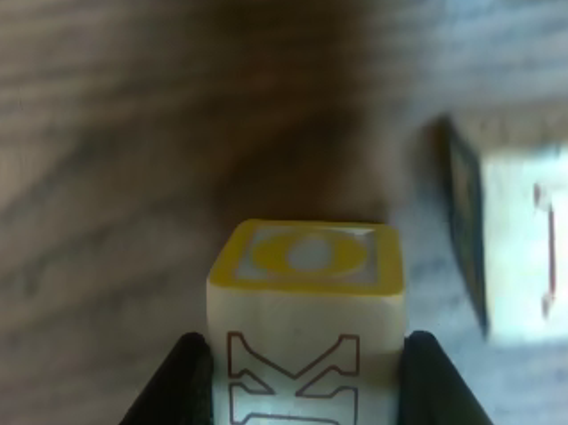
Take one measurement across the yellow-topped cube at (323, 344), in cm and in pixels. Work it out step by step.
Actual size ≈ 2.8 cm
Endpoints: (210, 342), (401, 347)
Size in pixels = √((401 - 210)² + (347 - 342)²) = 191 px
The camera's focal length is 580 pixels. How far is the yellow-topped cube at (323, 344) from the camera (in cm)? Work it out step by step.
Depth = focal length · actual size / size in pixels = 580 · 2.8 / 191 = 8.5 cm
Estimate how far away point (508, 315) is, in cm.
8.4
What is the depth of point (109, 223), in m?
0.120
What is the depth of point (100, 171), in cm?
11.7
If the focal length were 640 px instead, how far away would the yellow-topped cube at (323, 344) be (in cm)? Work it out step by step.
Depth = focal length · actual size / size in pixels = 640 · 2.8 / 191 = 9.4 cm
